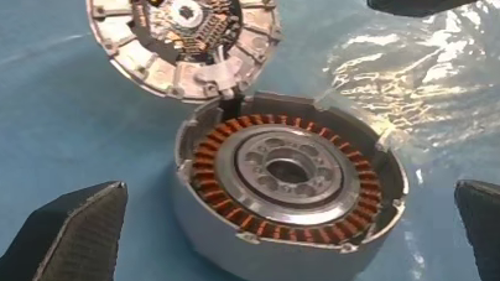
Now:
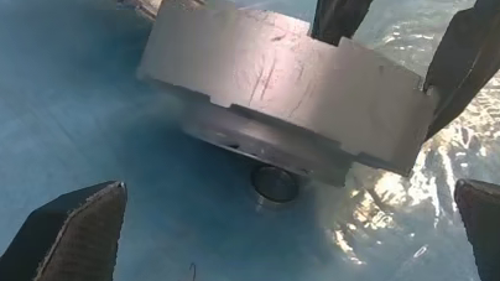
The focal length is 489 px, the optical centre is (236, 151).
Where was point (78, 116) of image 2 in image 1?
hidden
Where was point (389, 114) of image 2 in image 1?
moved
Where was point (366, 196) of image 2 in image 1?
hidden
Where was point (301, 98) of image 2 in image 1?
moved
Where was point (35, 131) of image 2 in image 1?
hidden
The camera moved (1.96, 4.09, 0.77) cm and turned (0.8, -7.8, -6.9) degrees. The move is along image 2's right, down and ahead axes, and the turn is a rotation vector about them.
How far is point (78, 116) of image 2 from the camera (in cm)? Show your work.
In image 1: hidden, so can't triangulate
Estimated depth ≈ 19.6 cm
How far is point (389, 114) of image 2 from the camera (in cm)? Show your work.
In image 1: it moved, so can't triangulate
Estimated depth ≈ 13.5 cm
